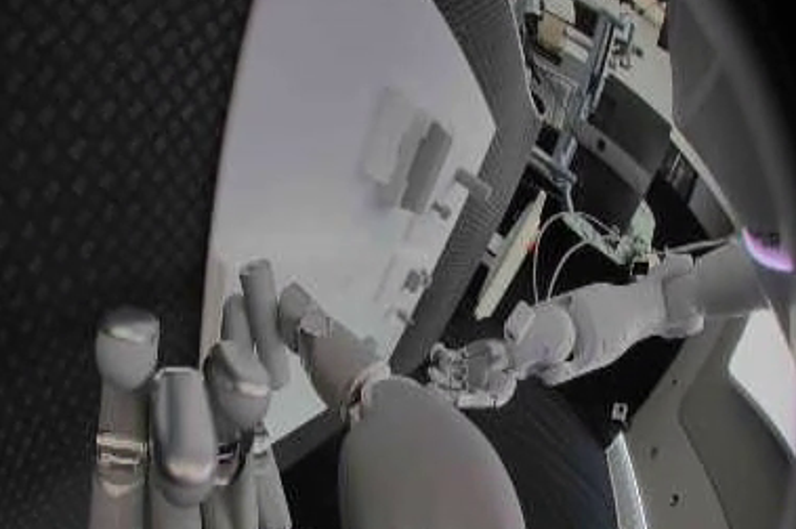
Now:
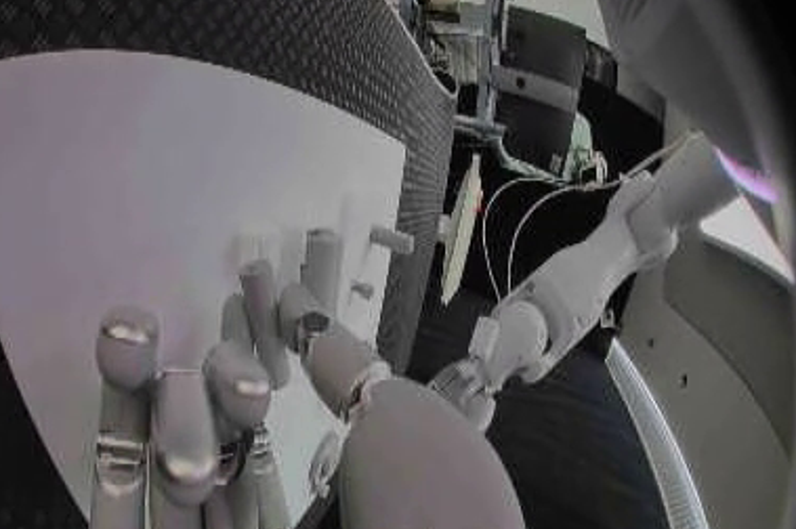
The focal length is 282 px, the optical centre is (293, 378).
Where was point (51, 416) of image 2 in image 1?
[238, 96]
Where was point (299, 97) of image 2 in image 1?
[443, 31]
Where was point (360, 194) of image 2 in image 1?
[457, 136]
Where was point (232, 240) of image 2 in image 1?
[383, 90]
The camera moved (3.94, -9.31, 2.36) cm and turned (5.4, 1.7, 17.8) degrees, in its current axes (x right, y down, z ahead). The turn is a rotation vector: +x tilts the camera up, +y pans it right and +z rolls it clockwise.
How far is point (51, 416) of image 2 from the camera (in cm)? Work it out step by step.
Match in image 1: (238, 96)
Lens distortion: too large to triangulate
Depth by eye ~ 8.8 cm
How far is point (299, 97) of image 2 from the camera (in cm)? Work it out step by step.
Match in image 1: (443, 31)
Lens distortion: too large to triangulate
Depth by eye ~ 13.5 cm
